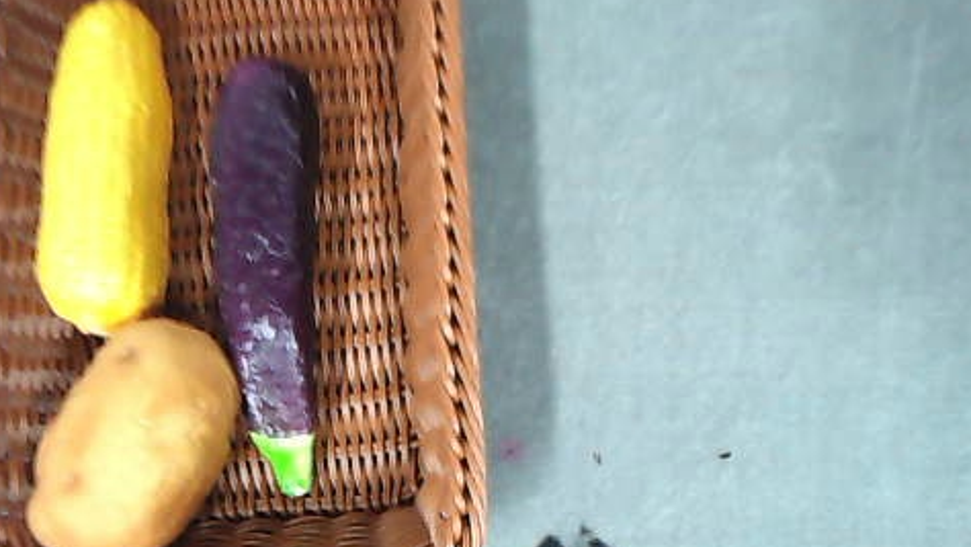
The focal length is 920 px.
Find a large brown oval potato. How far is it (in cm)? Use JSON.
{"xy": [130, 437], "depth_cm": 31.5}
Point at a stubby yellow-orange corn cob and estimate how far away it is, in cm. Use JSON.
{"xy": [103, 162], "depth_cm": 33.9}
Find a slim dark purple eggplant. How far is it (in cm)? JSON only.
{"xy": [265, 259], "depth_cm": 33.9}
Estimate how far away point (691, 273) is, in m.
0.384
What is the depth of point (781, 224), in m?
0.384
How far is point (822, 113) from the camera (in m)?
0.385
